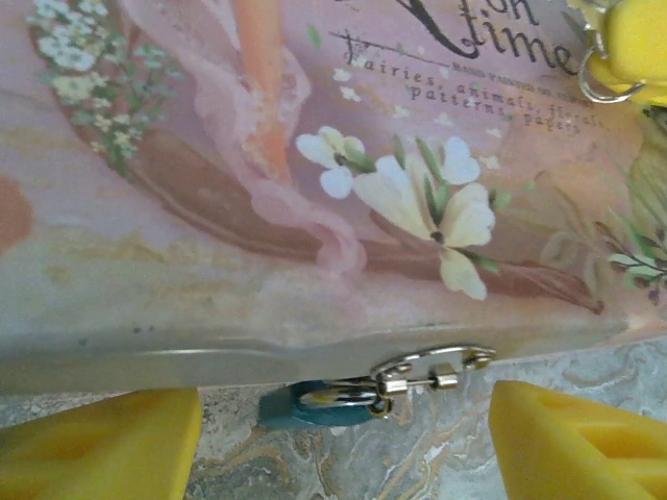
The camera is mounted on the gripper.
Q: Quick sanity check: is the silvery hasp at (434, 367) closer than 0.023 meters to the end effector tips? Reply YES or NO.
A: NO
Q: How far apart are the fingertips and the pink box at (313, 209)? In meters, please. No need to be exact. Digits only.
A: 0.05
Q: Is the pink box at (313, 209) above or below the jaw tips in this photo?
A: above
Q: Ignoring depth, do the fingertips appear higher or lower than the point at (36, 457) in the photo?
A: higher
